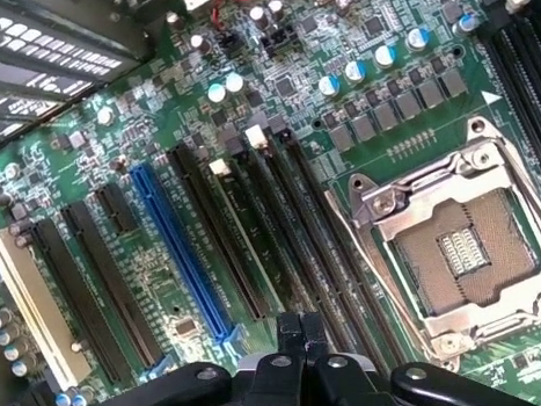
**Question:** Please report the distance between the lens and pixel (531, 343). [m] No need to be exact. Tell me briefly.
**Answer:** The estimated depth of pixel (531, 343) from the camera is 0.20 m.

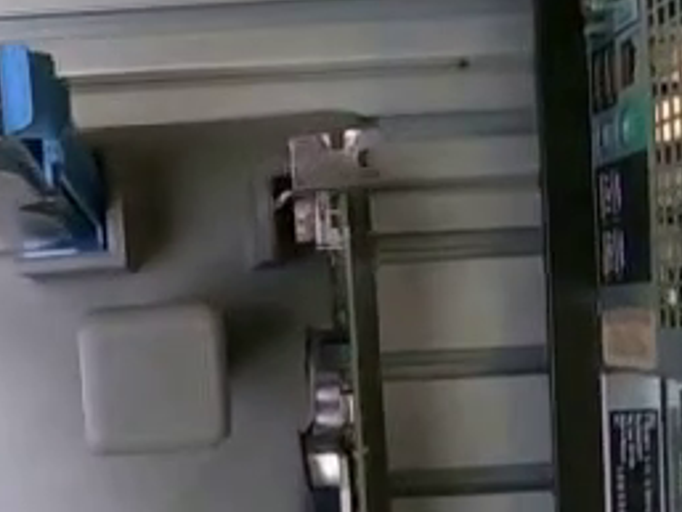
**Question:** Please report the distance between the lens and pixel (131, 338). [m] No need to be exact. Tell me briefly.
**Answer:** The estimated depth of pixel (131, 338) from the camera is 0.20 m.

